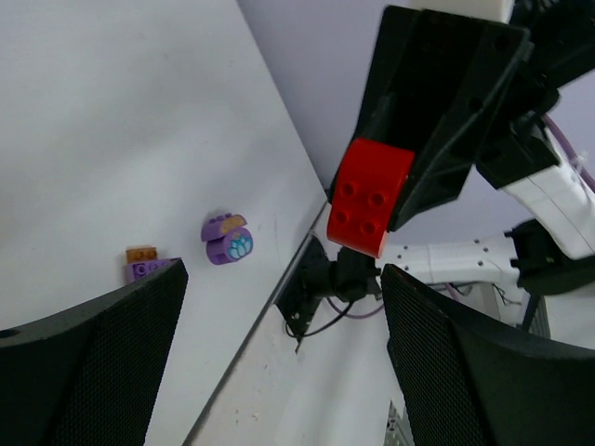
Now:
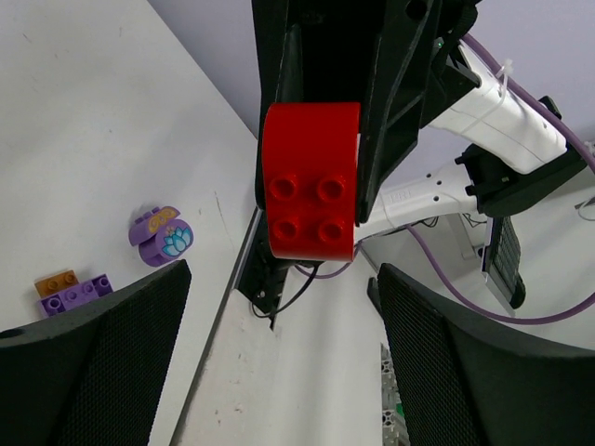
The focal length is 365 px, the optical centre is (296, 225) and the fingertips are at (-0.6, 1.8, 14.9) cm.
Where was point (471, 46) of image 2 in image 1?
[552, 130]
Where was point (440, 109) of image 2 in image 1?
[520, 175]
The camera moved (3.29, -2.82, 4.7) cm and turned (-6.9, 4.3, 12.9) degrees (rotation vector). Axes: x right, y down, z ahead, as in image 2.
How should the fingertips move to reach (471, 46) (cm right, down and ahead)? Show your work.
Match in image 1: (552, 130)
Lens distortion: too large to triangulate
Estimated depth ≈ 29.7 cm
Right of the camera ≈ 14.5 cm
Down from the camera ≈ -14.7 cm
From the fingertips = (right, down, depth) - fingertips = (14.5, -14.7, 29.7) - (-0.6, 1.8, 14.9) = (15.1, -16.5, 14.8) cm
If I closed now, would that point be between the fingertips? no
